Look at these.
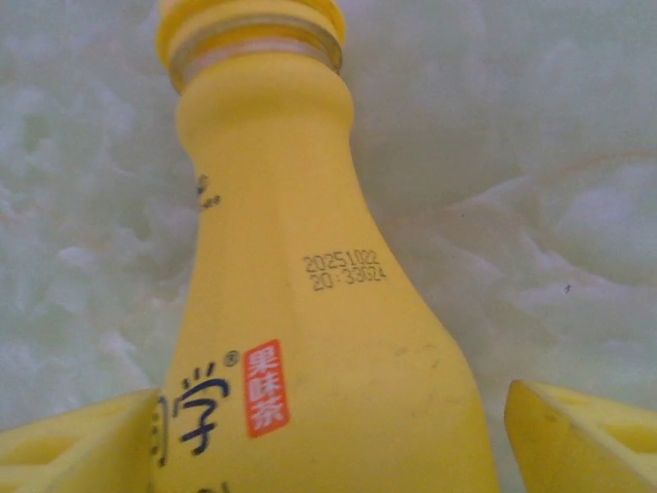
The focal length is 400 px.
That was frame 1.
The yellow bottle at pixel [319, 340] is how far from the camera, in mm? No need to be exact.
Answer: 63 mm
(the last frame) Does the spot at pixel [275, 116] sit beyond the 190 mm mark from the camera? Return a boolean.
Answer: False
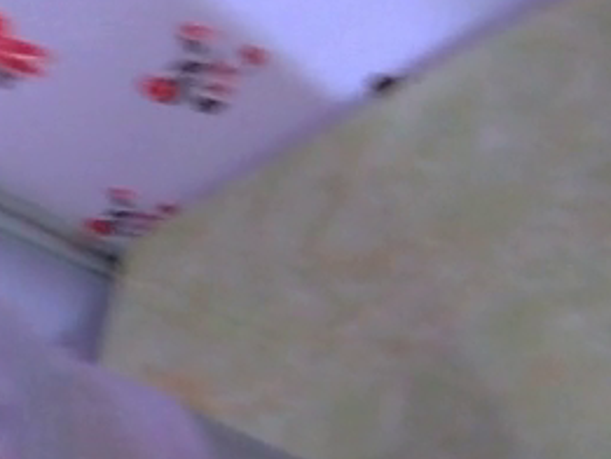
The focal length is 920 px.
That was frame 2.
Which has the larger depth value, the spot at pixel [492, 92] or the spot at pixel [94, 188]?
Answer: The spot at pixel [94, 188]
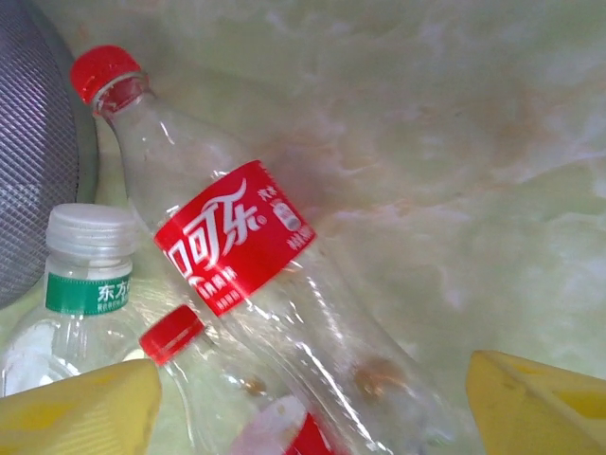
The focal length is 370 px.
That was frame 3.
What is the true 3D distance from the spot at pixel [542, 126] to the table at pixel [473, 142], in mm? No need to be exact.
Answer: 34 mm
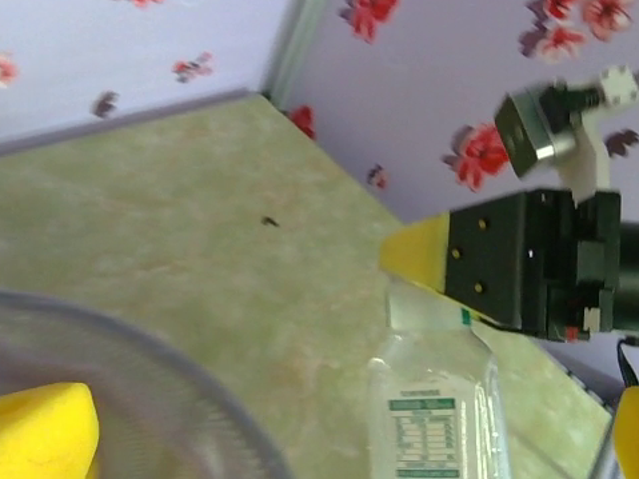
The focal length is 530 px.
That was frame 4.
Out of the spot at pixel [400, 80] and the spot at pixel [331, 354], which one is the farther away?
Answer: The spot at pixel [400, 80]
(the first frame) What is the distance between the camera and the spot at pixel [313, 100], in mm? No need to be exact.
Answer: 81 mm
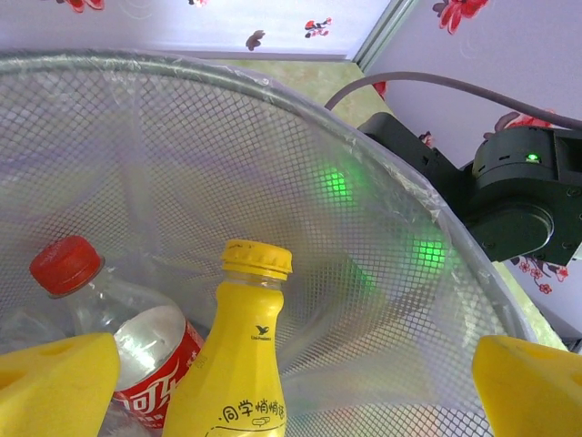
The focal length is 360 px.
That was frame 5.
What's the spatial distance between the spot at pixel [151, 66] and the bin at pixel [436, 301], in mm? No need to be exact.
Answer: 164 mm
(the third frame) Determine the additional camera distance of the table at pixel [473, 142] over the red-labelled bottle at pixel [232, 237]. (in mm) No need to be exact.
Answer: 42 mm
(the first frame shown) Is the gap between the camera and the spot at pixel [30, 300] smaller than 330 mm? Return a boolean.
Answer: True
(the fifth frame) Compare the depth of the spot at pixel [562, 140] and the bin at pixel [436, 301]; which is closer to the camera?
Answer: The bin at pixel [436, 301]
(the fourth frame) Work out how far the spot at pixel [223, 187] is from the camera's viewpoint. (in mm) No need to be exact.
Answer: 697 mm
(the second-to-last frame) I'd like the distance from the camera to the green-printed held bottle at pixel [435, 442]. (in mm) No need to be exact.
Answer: 225 mm
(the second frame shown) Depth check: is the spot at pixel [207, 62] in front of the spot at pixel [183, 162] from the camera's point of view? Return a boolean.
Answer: True
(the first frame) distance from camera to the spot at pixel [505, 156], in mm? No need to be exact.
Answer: 109 mm
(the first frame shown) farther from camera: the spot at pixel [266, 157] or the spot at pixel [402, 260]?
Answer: The spot at pixel [402, 260]
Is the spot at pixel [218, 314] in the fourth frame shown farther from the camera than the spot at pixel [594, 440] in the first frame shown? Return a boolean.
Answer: True
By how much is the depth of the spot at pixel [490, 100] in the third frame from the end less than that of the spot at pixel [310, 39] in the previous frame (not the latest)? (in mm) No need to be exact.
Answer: 664 mm
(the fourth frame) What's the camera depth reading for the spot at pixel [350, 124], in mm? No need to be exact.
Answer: 867 mm
